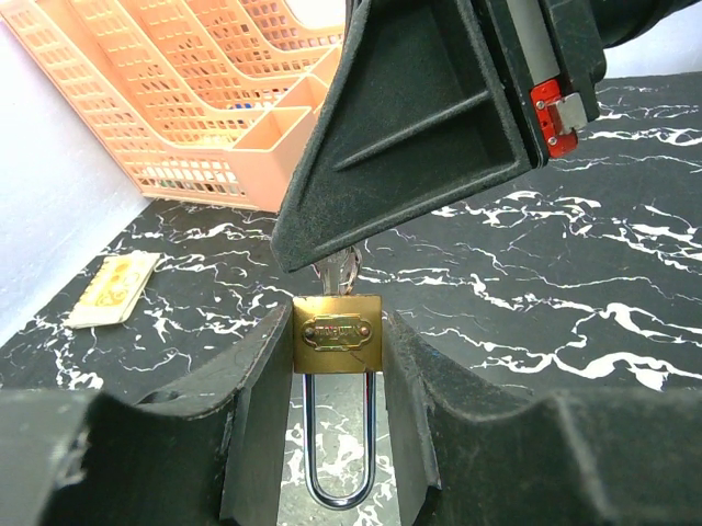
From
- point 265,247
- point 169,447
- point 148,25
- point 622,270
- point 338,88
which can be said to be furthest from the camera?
point 148,25

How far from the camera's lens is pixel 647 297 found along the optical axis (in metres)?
0.297

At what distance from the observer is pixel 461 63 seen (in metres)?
0.121

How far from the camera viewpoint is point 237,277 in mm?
452

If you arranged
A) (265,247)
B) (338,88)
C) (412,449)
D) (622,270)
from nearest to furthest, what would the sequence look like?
(412,449)
(338,88)
(622,270)
(265,247)

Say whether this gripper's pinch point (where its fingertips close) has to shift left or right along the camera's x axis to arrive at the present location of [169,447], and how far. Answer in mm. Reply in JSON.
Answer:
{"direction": "left", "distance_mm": 18}

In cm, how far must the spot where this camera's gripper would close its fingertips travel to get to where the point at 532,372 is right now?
19.6

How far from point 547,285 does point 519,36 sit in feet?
0.842

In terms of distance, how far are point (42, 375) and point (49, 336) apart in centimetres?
5.8

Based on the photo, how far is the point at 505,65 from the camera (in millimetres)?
111

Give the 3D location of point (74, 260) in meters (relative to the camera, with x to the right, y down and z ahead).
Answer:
(-0.360, -0.008, 0.571)

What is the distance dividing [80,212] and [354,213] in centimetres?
57.6

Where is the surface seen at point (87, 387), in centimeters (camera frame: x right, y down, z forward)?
(-24.7, 11.7, 41.0)

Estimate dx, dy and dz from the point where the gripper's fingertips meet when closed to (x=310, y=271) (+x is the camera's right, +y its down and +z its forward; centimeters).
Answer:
(-3.0, -1.4, 27.4)

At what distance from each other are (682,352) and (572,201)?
0.161 metres

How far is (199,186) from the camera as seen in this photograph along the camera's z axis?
1.846 feet

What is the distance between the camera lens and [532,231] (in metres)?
0.370

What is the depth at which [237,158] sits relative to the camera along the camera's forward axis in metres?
0.466

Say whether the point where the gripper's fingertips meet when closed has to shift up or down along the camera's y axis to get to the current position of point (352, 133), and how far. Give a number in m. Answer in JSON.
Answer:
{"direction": "up", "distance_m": 0.059}

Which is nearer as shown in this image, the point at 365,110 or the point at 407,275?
the point at 365,110

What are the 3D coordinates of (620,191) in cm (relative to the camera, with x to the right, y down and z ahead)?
(24.2, -6.5, 37.1)

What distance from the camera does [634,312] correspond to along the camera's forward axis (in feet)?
0.959

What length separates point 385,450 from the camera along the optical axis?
281 mm

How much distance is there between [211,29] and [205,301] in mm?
461

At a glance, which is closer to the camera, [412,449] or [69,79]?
[412,449]

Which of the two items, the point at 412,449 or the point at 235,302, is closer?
the point at 412,449

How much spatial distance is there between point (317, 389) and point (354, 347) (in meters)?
0.203
